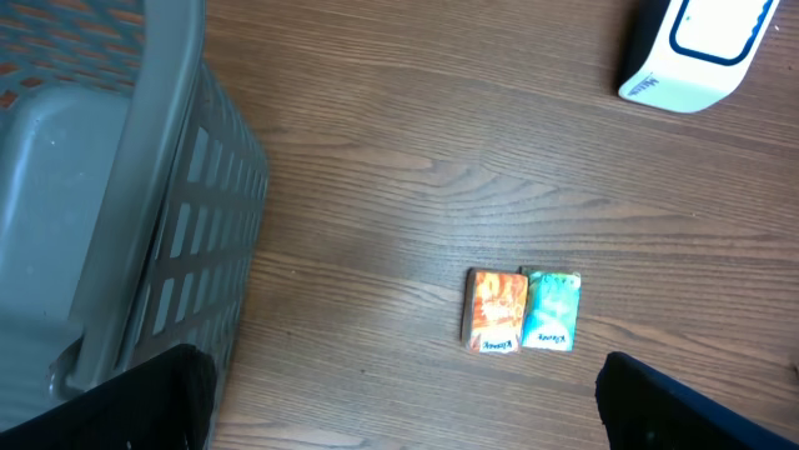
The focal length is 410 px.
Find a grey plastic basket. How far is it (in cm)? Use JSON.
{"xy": [134, 160], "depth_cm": 11.6}
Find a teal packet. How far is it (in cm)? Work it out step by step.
Position in the image: (553, 294)
Edge pixels: (545, 347), (551, 273)
Size in pixels = √((551 - 545)² + (347 - 273)²) = 74 px
Physical size ≈ 7.0 cm
Distance from the camera = focal length × physical size / size in pixels = 410 × 7.0 / 74 = 38.8 cm
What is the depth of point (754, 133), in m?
0.423
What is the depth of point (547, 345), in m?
0.381
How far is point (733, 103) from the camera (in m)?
0.423
